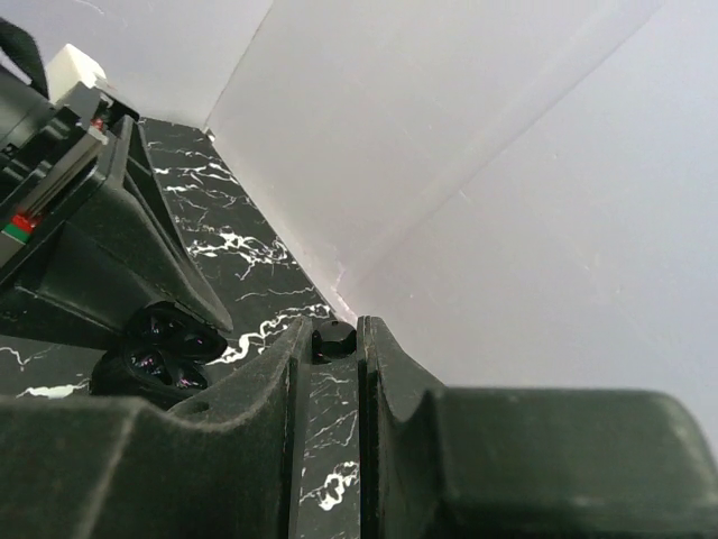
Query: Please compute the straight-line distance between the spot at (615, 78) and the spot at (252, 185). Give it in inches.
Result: 20.0
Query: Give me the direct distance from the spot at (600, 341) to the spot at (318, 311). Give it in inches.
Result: 13.6
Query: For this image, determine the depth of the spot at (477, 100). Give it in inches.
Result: 21.1
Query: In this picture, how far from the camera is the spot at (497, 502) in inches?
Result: 1.1
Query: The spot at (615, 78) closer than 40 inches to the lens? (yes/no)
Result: Yes
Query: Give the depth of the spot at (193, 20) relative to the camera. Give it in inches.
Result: 23.9
